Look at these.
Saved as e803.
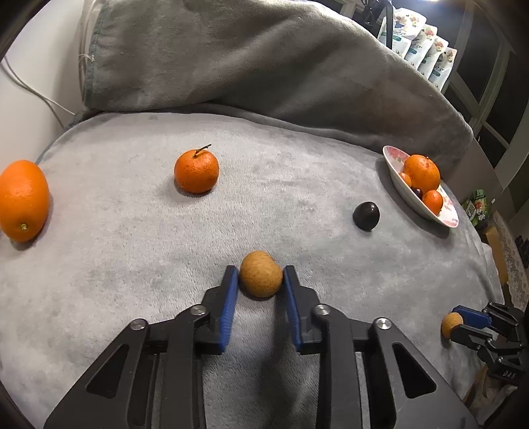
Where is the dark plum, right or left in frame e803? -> Right.
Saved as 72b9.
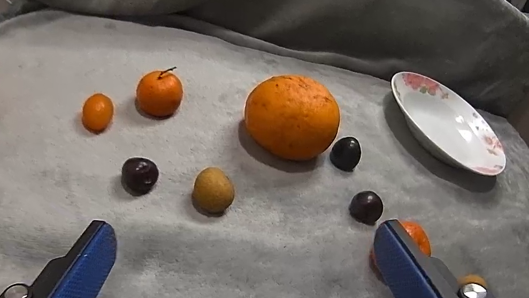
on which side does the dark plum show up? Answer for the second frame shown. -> Right.
